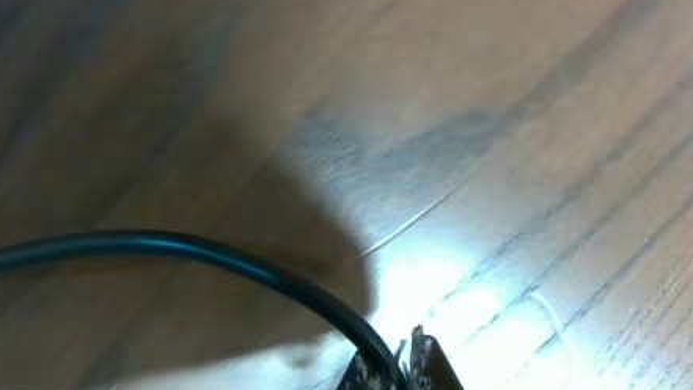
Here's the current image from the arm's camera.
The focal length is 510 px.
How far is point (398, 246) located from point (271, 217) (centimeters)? 2.7
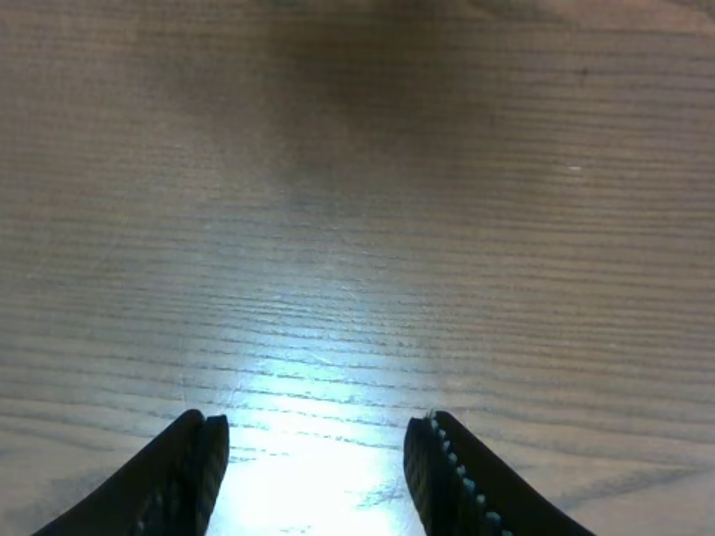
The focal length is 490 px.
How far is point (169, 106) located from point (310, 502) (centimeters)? 17.4
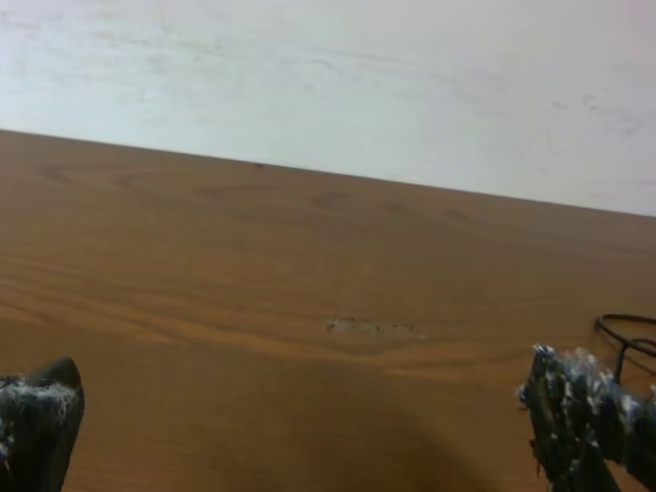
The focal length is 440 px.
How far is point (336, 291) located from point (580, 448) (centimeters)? 31.0
